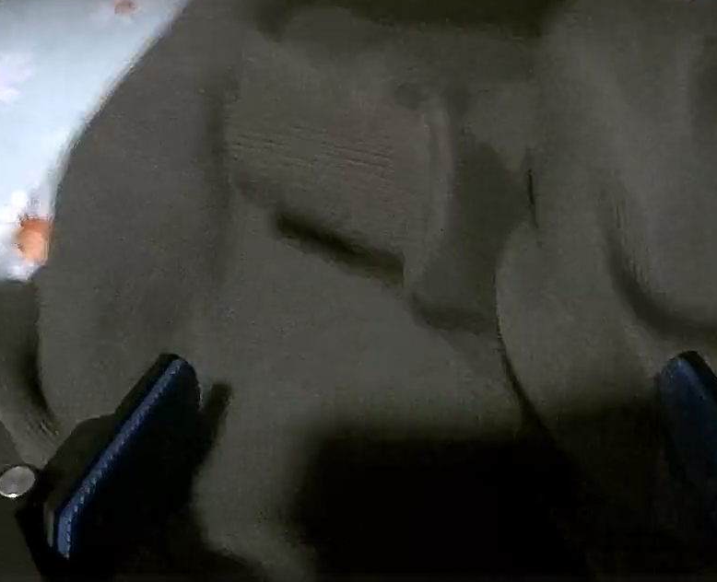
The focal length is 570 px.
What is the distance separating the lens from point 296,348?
14.0cm

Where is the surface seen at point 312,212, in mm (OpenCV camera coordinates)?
(-13, -22, 156)

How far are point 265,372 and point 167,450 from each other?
0.121 feet

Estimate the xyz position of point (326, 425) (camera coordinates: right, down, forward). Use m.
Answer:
(-0.008, 0.031, 0.129)

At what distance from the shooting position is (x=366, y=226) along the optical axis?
152mm

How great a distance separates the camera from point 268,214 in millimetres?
160

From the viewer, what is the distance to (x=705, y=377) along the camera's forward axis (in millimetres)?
92

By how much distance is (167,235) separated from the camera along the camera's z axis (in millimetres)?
151

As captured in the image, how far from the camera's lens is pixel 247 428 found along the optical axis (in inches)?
5.06

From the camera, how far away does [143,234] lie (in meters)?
0.150

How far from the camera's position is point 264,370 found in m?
0.137

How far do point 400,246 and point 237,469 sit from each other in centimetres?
7.1

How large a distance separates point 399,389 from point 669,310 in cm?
7.5

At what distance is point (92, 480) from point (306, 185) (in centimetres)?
10.2

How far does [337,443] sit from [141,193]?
9.0cm

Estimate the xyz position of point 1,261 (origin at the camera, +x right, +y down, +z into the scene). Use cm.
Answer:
(-14.9, -0.7, 20.2)

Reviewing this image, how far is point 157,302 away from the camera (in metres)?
0.144

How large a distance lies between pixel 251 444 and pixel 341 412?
22 millimetres
